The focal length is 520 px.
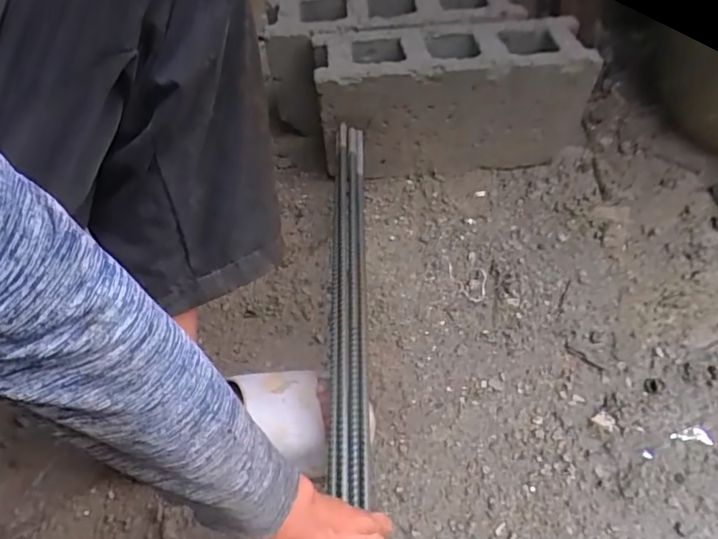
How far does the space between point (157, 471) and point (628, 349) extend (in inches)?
21.83

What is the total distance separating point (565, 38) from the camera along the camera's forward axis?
27.62 inches

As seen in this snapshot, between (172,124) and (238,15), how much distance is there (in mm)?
82

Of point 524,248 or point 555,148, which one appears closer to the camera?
point 524,248

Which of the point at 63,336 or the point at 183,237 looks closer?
the point at 63,336

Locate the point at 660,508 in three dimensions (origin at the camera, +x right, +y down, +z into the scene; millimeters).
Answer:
(310, 246, 540)

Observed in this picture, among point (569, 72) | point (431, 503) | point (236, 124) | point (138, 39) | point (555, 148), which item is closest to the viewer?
point (138, 39)

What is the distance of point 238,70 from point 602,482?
1.775ft

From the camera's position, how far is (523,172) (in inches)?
32.82

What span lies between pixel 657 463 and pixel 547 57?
51.3cm

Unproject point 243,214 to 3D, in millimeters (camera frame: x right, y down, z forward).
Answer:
(-96, -46, 436)

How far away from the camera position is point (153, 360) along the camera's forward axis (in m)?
0.294

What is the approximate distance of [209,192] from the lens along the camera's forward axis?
416 mm

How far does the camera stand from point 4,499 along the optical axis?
56.4 cm

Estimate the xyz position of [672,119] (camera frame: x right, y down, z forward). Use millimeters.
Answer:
(502, -240, 840)

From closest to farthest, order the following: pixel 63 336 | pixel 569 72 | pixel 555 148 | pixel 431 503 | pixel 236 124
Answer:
1. pixel 63 336
2. pixel 236 124
3. pixel 431 503
4. pixel 569 72
5. pixel 555 148

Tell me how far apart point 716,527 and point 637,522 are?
0.241 feet

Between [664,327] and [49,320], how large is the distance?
0.670 m

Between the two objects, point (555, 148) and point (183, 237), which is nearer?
point (183, 237)

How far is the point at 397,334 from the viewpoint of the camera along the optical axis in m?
0.675

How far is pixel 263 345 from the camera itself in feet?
2.231

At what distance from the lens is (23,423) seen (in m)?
0.608

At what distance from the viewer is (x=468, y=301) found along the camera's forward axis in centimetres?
68.9
